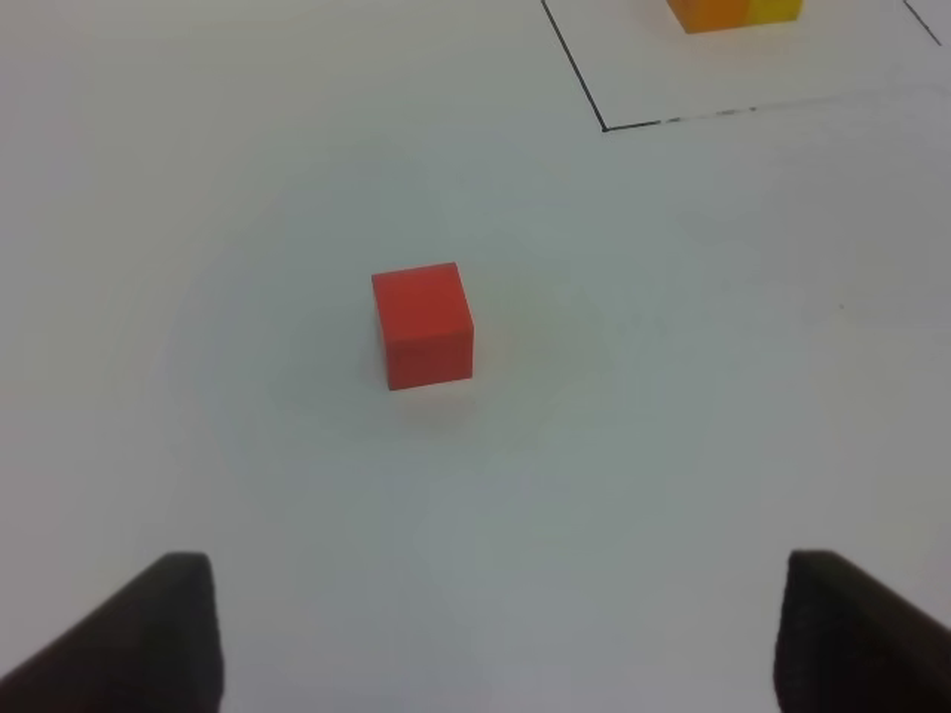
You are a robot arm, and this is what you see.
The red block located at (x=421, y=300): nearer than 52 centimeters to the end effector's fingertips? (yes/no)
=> yes
